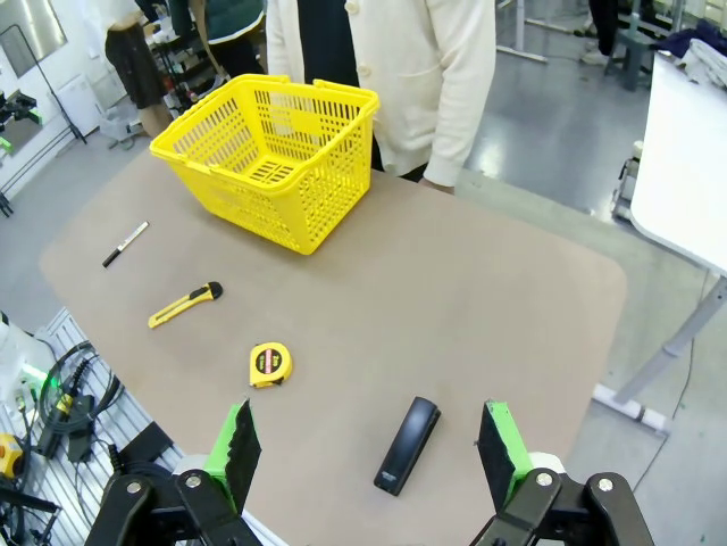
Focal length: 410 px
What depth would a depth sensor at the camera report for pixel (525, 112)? About 2373 mm
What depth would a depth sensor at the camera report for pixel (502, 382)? About 503 mm
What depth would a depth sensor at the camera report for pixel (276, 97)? About 718 mm
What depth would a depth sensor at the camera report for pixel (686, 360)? About 1287 mm
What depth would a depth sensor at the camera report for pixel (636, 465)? About 1118 mm
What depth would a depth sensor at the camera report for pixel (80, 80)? About 2926 mm
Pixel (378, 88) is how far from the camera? About 694 mm
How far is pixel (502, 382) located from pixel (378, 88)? About 543 mm
